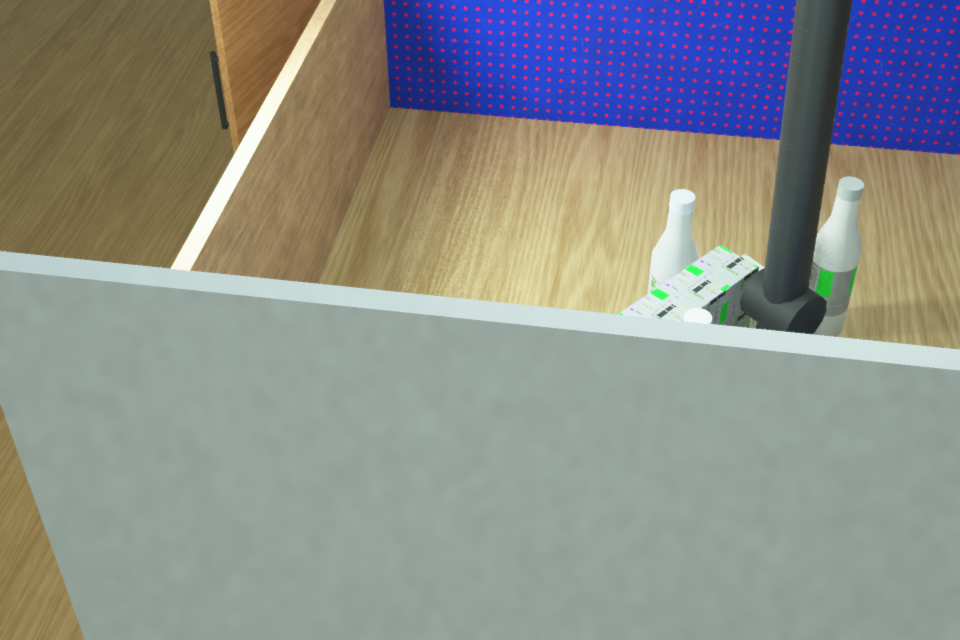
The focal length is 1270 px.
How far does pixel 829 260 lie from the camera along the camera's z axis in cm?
161.6

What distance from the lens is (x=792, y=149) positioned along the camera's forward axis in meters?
1.29

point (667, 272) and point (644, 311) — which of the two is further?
point (667, 272)

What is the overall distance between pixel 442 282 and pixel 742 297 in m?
0.48

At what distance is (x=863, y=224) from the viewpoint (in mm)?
1890

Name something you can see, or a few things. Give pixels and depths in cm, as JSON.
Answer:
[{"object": "bottle", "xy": [838, 256], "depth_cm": 160.8}]

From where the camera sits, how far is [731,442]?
87.6 centimetres

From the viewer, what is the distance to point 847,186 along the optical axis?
5.134 ft

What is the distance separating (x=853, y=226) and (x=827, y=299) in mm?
109

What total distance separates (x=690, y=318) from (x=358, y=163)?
2.485ft

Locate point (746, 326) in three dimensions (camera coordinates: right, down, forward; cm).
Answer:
(32.9, 0.8, 157.2)

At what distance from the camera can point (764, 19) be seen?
1933 mm

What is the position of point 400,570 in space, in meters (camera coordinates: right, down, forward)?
(-0.065, 0.204, 1.033)

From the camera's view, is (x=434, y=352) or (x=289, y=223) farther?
(x=289, y=223)

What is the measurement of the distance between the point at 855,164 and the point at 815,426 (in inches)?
49.35

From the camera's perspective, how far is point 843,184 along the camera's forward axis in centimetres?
156.8

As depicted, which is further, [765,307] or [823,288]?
[823,288]

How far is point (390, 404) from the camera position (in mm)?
908
